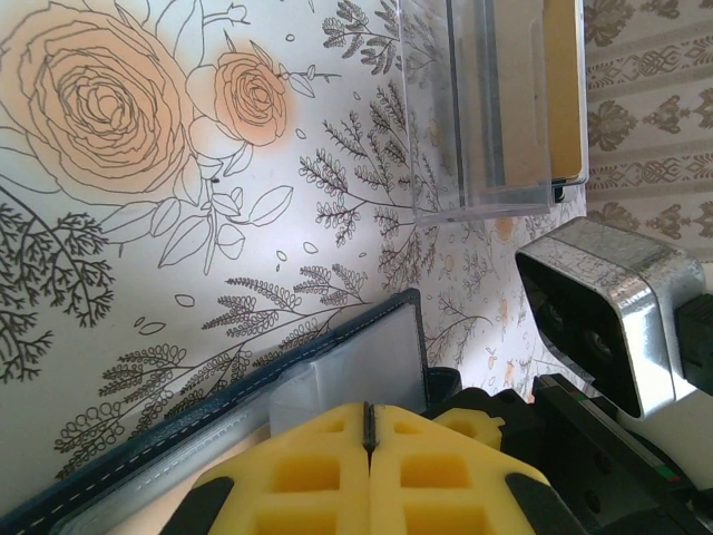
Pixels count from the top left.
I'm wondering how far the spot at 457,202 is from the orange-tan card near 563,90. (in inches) 3.2
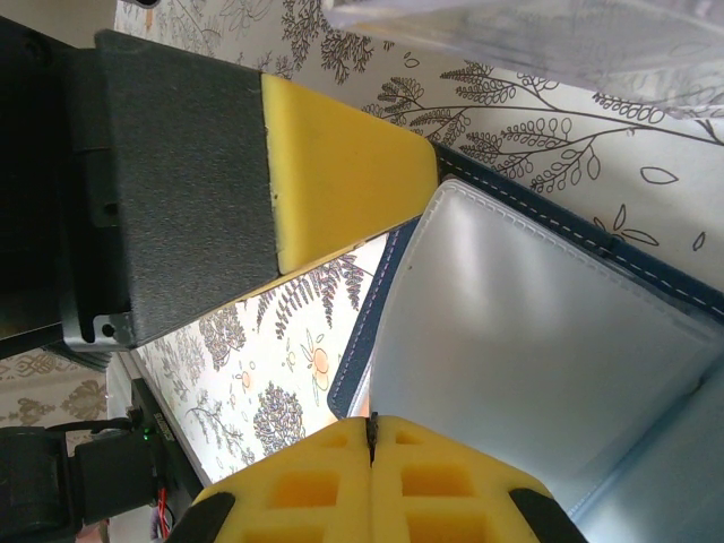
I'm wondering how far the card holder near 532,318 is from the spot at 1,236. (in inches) 4.4
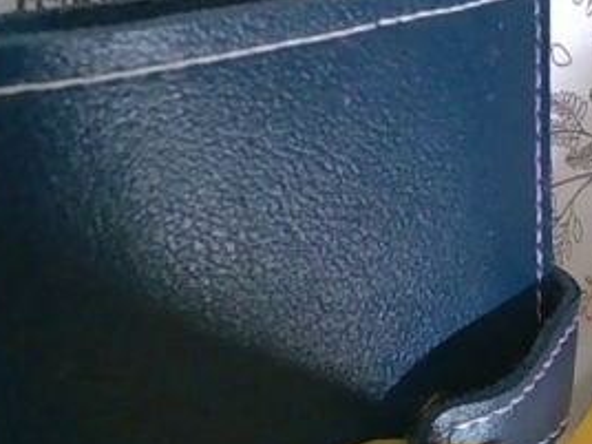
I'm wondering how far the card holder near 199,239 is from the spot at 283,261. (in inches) 0.4
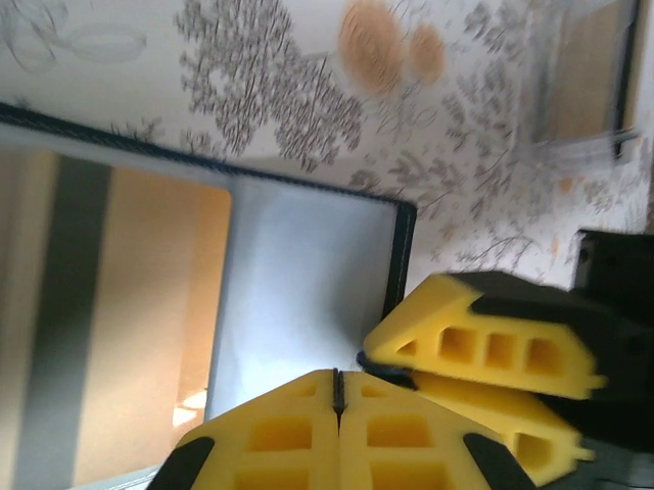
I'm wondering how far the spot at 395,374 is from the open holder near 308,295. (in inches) 2.1
